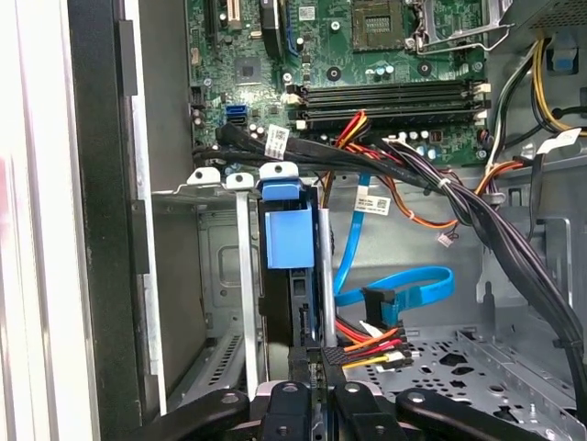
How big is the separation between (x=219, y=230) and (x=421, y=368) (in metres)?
0.195

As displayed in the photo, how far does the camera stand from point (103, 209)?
14.9 cm

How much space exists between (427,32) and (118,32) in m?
0.242

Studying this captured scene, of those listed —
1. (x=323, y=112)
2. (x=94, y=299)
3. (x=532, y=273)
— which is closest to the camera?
(x=94, y=299)

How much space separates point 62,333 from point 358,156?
30.6cm

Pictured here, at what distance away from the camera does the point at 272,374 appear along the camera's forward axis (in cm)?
17.2

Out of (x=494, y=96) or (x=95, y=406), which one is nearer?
(x=95, y=406)

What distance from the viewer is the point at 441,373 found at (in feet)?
0.830

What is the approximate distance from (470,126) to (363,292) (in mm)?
184

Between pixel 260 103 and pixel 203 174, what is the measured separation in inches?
6.25

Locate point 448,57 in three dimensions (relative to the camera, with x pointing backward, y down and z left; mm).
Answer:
(-297, -138, -130)

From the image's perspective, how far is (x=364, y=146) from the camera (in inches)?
10.39

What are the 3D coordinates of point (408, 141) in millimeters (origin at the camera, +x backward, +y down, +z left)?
(-298, -68, -96)

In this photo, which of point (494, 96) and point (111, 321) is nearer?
point (111, 321)

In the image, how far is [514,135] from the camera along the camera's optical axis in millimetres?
305

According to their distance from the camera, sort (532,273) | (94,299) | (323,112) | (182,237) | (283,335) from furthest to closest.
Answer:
(323,112) → (182,237) → (532,273) → (283,335) → (94,299)

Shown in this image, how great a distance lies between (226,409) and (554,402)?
0.187 metres

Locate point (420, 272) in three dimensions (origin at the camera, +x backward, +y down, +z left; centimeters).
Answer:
(-20.6, 2.7, -7.3)

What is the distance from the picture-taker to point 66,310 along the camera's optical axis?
329 mm

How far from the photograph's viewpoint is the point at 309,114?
11.57 inches

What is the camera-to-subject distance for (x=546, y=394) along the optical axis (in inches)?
7.95

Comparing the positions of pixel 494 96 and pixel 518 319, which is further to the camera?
pixel 494 96

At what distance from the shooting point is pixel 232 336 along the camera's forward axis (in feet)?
0.993
